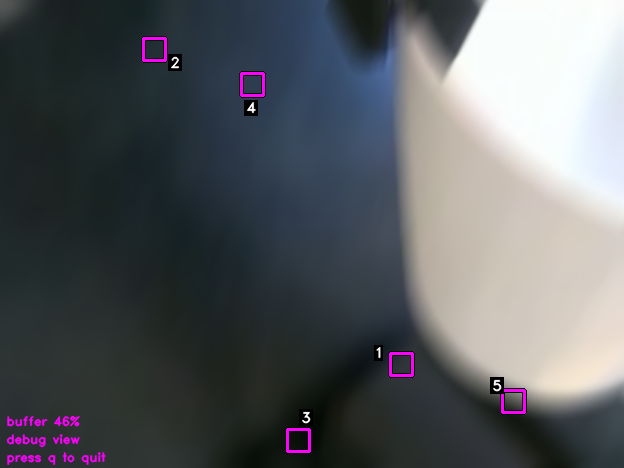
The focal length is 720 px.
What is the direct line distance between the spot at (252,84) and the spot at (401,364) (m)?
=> 0.156 metres
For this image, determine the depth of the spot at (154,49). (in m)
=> 0.361 metres
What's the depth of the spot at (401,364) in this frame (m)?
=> 0.356 metres
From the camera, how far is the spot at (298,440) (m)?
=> 0.360 metres
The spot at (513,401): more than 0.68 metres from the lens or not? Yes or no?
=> No
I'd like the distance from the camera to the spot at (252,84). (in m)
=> 0.361 metres
